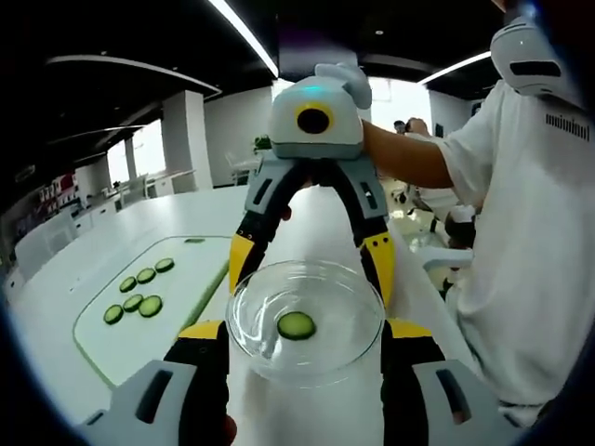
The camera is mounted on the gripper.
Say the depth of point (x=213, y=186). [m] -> 4.872 m
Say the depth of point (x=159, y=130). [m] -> 3.578 m
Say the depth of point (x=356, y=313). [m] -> 0.128 m
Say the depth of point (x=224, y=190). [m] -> 0.733 m
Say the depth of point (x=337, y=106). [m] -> 0.120 m
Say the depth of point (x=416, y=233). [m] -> 1.623 m
